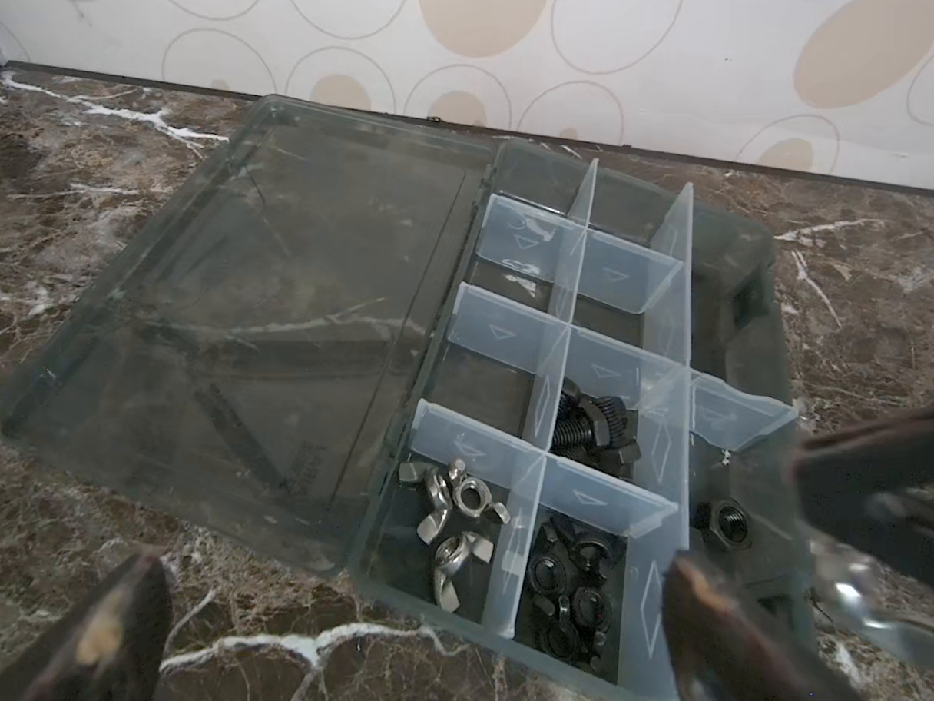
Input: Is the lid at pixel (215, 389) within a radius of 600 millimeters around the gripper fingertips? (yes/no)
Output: Yes.
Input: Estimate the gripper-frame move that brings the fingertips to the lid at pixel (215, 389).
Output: Left 113 millimeters, then down 95 millimeters, then forward 178 millimeters.
